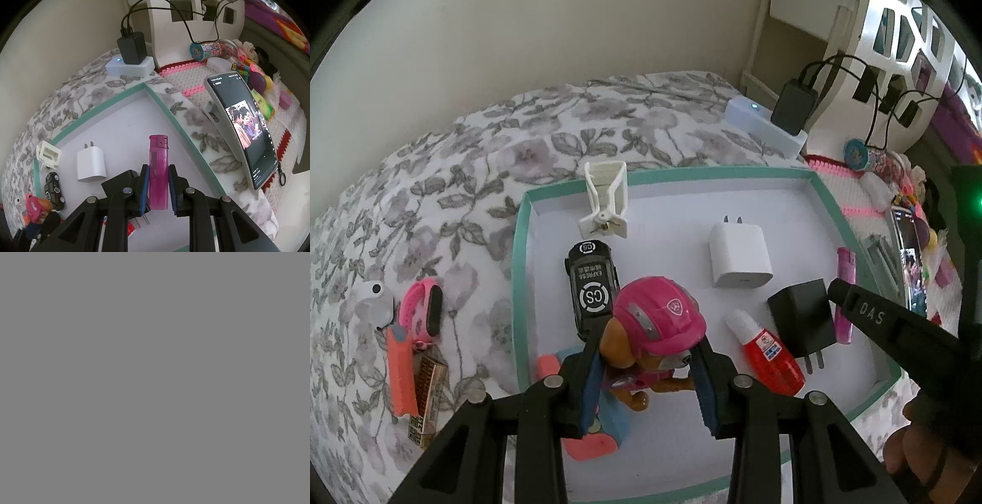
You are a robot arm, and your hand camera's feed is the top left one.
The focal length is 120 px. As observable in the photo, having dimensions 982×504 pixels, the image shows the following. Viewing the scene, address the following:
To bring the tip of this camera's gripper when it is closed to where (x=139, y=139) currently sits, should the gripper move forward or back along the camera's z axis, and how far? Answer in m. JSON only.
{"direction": "forward", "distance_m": 0.043}

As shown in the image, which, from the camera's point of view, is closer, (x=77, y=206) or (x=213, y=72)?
(x=77, y=206)

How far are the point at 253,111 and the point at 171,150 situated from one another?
13.2cm

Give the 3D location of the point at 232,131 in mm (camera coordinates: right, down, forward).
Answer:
(89, -5, 120)

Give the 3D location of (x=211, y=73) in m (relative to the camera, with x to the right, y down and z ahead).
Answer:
(0.135, -0.155, 0.243)

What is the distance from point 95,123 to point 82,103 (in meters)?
0.09

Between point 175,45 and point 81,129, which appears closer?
point 81,129

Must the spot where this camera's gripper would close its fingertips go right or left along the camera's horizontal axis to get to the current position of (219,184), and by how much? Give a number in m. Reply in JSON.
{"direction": "right", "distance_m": 0.065}

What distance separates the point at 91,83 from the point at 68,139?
16.8cm

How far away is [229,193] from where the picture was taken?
124 millimetres

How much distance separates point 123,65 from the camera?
22.5 cm

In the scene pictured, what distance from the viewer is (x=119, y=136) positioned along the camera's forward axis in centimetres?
17.8

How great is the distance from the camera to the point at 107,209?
6.1 cm

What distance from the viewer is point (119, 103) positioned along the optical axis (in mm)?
192

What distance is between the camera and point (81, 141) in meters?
0.18

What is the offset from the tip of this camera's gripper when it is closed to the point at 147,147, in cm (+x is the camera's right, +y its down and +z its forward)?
(-1.5, -2.2, 3.7)

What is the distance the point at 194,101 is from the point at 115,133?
15.0cm

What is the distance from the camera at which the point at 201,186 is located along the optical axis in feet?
0.44

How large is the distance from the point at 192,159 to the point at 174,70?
8.34 inches

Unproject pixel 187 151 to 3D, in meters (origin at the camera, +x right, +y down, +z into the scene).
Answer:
(0.040, 0.020, 0.154)

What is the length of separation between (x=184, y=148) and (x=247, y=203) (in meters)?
0.13

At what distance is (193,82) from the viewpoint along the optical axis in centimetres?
22.9

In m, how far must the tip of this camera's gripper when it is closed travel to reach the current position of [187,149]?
0.05

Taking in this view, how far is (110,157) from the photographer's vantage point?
166 millimetres

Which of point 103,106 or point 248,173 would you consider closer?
point 248,173

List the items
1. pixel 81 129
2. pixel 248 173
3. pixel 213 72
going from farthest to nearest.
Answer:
pixel 213 72 → pixel 81 129 → pixel 248 173

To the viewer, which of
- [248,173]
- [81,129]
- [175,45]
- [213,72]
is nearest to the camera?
[248,173]
